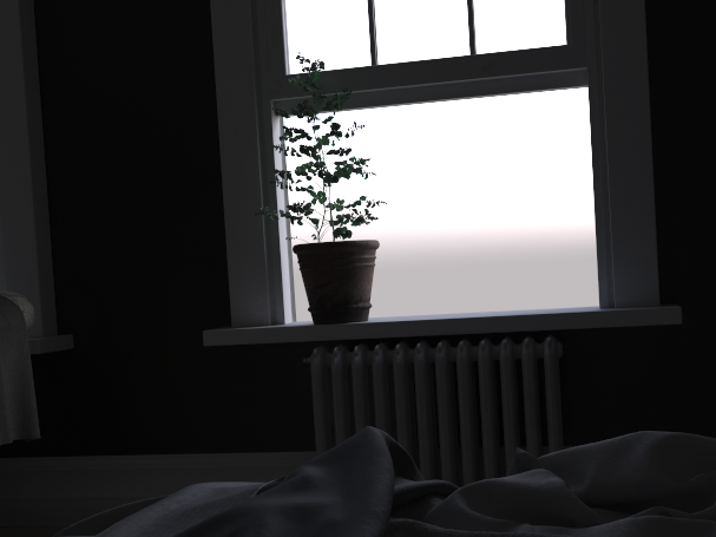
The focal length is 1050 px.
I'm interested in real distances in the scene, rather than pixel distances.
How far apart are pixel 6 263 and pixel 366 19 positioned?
2012 millimetres

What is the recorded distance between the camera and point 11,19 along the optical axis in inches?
193

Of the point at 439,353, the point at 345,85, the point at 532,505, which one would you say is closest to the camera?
the point at 532,505

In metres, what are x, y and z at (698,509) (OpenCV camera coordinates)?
(0.53, 0.38, 1.61)

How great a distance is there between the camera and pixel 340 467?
1819 mm

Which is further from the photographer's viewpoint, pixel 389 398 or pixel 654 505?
pixel 389 398

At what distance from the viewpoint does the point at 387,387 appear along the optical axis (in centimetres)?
434

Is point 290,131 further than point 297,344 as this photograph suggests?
No

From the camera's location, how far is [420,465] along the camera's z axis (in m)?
4.21

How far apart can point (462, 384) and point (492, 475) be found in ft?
1.25

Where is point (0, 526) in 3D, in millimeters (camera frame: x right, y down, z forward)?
(-1731, 1252, 5039)

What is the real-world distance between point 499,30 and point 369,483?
3101mm

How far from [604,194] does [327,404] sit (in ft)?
4.75

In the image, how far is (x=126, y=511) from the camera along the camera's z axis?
6.56 feet

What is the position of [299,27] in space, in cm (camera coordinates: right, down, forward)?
(-26, -105, 463)

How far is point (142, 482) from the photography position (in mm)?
4890

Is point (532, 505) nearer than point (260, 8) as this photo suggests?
Yes

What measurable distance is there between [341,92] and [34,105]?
4.91 ft

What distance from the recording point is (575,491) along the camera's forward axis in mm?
1749

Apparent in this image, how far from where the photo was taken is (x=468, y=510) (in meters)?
1.67

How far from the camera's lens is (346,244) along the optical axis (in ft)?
14.2

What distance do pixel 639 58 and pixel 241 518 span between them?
3219 millimetres

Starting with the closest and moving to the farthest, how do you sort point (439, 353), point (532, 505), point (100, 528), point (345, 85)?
point (532, 505)
point (100, 528)
point (439, 353)
point (345, 85)
